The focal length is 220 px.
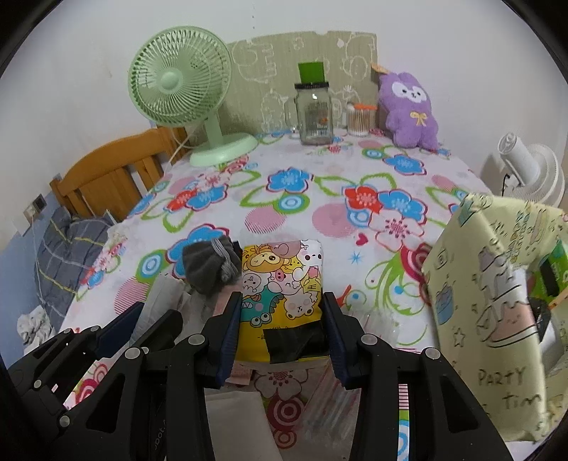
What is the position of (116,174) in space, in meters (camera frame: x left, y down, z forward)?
(0.624, -0.259, 0.623)

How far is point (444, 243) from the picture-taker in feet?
0.430

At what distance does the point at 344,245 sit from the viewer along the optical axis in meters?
0.223

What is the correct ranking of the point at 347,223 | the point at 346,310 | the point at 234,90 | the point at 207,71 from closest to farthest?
the point at 346,310 < the point at 347,223 < the point at 207,71 < the point at 234,90

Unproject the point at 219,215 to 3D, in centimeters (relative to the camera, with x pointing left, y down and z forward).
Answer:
(8.7, -3.9, 29.7)

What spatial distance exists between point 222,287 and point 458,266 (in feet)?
0.656

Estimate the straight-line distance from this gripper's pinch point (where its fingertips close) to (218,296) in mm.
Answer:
90

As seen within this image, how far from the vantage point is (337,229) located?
24.1 cm

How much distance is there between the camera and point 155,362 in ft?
0.206

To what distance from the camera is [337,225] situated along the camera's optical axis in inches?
9.69

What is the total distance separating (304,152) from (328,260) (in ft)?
0.928

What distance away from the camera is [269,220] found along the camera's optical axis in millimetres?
270

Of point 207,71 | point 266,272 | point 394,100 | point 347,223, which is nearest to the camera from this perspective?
point 266,272

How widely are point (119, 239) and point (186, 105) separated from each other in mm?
266

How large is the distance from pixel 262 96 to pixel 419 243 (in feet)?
1.680

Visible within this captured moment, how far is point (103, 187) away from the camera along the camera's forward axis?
0.661 metres

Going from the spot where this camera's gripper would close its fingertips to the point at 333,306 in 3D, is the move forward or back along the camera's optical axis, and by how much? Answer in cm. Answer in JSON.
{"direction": "back", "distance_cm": 2.9}

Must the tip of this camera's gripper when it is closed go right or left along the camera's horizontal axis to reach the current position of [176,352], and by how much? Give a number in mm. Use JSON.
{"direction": "left", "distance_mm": 40}

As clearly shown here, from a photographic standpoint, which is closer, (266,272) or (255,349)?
(255,349)

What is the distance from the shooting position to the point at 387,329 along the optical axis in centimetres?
14.8

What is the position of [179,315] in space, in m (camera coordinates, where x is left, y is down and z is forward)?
(0.068, 0.048, 0.129)

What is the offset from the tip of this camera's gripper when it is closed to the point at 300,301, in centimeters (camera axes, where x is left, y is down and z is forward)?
(-0.8, -0.7, -2.1)

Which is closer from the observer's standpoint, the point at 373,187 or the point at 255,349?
the point at 255,349

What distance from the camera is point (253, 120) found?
0.528 meters

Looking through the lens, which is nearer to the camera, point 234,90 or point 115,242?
point 115,242

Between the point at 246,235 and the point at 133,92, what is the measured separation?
386 mm

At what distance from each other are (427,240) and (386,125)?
1.114ft
